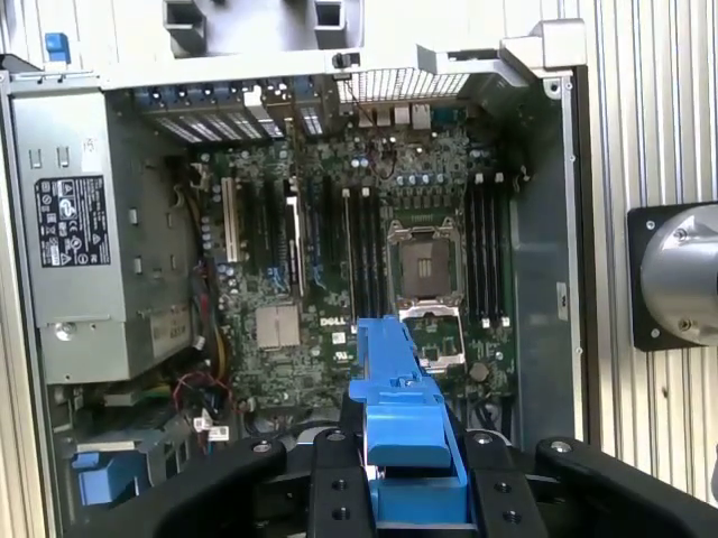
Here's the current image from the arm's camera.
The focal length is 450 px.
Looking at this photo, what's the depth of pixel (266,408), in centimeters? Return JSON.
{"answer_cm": 48.3}

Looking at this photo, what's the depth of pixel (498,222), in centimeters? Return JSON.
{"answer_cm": 46.6}

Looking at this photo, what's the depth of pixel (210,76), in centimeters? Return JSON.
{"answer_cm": 31.0}

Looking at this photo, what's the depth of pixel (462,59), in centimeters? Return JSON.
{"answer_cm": 33.3}

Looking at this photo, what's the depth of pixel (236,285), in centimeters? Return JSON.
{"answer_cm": 47.2}

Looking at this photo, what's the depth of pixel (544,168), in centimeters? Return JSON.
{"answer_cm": 38.1}

